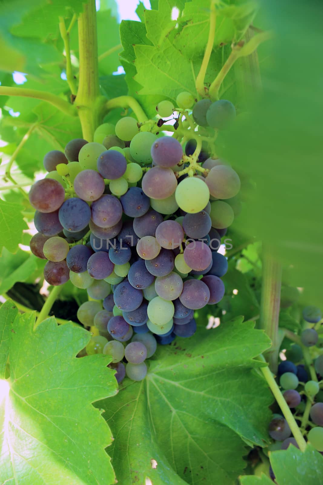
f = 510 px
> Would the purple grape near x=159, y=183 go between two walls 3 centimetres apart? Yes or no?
yes
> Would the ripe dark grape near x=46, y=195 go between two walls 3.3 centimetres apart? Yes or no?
yes
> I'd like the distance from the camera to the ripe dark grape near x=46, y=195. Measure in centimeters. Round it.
21 centimetres
